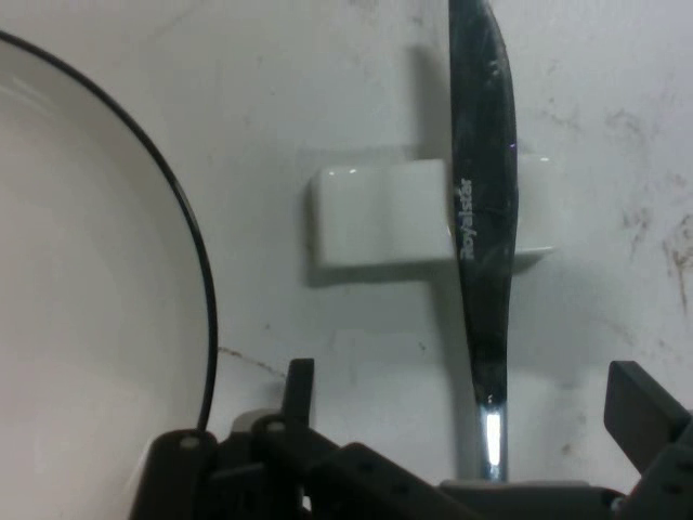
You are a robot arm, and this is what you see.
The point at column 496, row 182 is 2.0 cm above the table.
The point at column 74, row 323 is 0.0 cm above the table.
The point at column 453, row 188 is 1.5 cm above the table.
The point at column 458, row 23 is 2.4 cm above the table.
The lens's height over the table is 20.4 cm.
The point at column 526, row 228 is 1.6 cm above the table.
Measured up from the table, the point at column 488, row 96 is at 2.3 cm.
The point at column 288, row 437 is 8.0 cm above the table.
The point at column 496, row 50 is 2.5 cm above the table.
